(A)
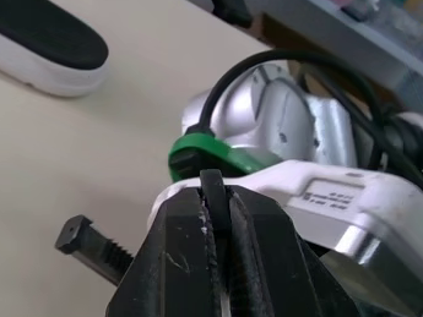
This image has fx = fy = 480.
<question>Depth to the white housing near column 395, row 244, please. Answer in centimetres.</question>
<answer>12.8 centimeters.</answer>
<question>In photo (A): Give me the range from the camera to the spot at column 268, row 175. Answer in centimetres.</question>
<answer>17.0 centimeters.</answer>
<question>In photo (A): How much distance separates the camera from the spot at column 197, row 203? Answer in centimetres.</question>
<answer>8.8 centimeters.</answer>
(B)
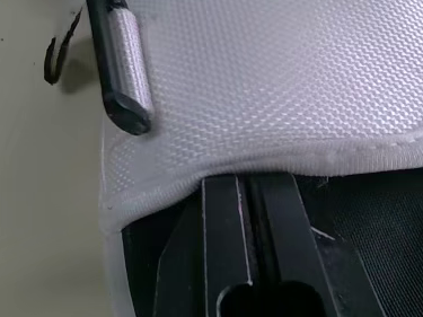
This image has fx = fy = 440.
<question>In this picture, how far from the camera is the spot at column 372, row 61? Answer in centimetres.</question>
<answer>9.6 centimeters.</answer>
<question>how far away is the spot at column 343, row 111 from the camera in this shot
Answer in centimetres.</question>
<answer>8.9 centimeters.</answer>
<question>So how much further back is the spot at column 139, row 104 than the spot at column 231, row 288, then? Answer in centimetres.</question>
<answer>2.9 centimeters.</answer>
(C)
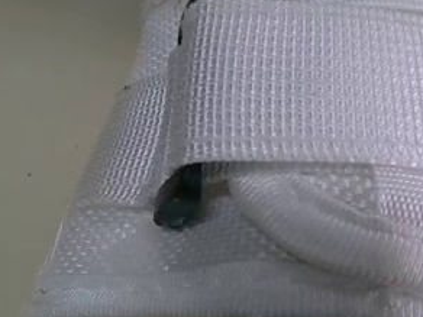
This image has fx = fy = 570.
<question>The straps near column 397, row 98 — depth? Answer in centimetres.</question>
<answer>6.6 centimeters.</answer>
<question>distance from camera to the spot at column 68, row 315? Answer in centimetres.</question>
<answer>7.5 centimeters.</answer>
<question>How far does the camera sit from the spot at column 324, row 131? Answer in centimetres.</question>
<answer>6.5 centimeters.</answer>
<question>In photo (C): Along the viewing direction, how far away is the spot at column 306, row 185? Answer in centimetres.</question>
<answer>6.4 centimeters.</answer>
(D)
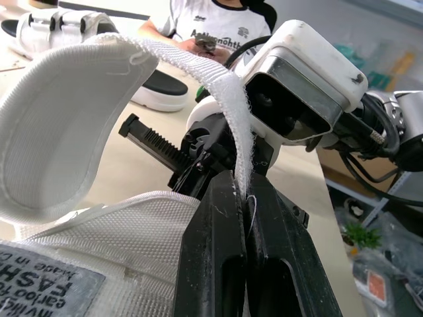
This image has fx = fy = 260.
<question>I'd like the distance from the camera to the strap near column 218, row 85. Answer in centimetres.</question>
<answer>8.3 centimeters.</answer>
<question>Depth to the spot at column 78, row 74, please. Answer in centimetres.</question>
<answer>8.9 centimeters.</answer>
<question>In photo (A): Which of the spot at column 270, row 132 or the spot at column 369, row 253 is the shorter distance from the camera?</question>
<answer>The spot at column 369, row 253.</answer>
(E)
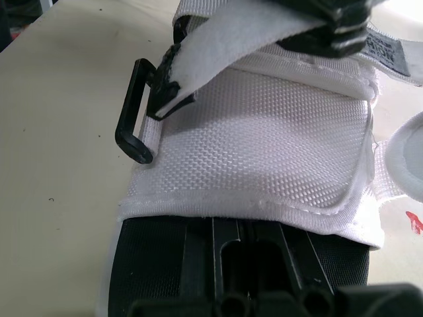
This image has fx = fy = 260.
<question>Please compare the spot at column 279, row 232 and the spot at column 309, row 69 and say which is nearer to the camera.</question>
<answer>The spot at column 279, row 232.</answer>
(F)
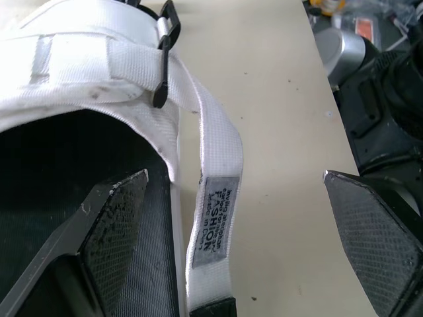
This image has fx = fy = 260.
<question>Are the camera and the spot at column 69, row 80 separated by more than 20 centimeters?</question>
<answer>No.</answer>
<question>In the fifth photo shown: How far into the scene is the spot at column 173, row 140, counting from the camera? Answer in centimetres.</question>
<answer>8.4 centimeters.</answer>
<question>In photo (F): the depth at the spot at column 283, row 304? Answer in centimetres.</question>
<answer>12.6 centimeters.</answer>
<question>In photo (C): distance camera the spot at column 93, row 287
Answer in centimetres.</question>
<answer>7.4 centimeters.</answer>
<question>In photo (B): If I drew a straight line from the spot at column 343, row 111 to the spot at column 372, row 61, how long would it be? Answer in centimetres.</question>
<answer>1.6 centimeters.</answer>
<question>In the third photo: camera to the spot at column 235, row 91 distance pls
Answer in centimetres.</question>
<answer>6.8 centimeters.</answer>
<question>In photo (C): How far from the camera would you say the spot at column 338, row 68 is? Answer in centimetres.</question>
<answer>6.8 centimeters.</answer>
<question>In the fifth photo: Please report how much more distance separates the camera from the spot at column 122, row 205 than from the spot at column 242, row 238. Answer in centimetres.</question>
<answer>2.7 centimeters.</answer>
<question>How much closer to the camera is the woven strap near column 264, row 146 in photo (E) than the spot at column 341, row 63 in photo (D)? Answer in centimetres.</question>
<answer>2.7 centimeters.</answer>
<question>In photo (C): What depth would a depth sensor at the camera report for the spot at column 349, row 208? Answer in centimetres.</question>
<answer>6.1 centimeters.</answer>
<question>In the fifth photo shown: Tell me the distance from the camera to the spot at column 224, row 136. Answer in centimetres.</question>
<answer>8.1 centimeters.</answer>
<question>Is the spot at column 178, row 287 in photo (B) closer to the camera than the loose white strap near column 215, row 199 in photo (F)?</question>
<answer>Yes.</answer>
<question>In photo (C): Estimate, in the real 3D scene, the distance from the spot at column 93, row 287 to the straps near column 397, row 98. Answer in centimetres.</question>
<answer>4.5 centimeters.</answer>
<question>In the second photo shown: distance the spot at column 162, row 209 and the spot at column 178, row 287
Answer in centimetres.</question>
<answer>2.9 centimeters.</answer>
